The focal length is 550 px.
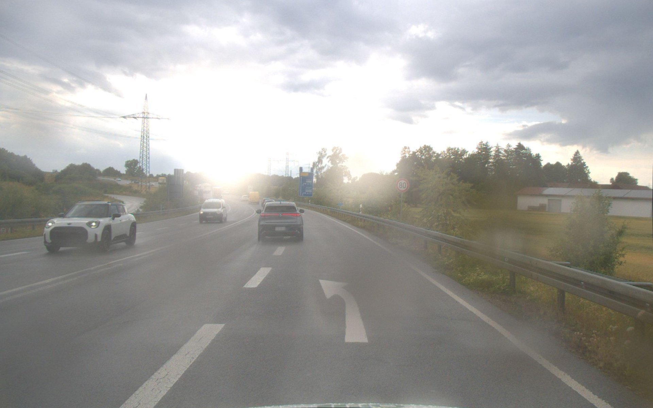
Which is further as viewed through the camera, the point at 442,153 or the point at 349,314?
the point at 442,153

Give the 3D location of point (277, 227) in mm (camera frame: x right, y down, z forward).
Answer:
(-1994, 942, 20141)

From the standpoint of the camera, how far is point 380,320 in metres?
7.12

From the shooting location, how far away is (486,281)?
1011 centimetres

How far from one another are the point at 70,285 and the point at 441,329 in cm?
685

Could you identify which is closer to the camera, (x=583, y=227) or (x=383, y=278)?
(x=383, y=278)

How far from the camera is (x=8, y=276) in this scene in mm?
11368

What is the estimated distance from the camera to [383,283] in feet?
34.4

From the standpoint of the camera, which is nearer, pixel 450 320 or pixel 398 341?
pixel 398 341

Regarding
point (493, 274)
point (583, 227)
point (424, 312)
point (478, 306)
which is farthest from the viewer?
point (583, 227)

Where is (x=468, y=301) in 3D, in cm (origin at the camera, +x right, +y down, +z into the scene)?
(210, 147, 844)

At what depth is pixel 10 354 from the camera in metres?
5.52

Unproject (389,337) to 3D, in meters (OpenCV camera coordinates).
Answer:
(0.65, 1.48, 6.21)

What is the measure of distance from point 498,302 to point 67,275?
333 inches

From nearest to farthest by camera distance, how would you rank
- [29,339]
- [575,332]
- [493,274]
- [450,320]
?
[29,339] → [575,332] → [450,320] → [493,274]

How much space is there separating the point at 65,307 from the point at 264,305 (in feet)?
9.23

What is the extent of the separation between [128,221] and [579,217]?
17971 mm

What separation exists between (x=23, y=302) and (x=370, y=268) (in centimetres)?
713

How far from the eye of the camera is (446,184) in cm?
4593

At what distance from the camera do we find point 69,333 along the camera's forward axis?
20.9ft

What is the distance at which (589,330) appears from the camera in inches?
263

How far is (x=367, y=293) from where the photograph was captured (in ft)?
30.0

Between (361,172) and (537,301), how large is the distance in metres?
16.2
